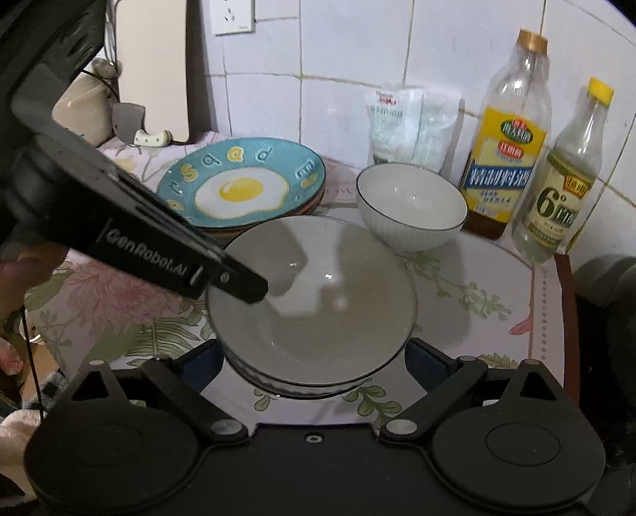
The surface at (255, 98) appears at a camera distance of 41 cm.
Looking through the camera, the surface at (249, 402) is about 19 cm away.
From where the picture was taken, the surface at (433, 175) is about 30 cm away.
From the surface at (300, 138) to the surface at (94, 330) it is 38 cm.
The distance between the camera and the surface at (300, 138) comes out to 43 cm.
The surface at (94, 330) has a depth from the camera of 22 cm.
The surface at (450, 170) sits 34 cm from the camera.
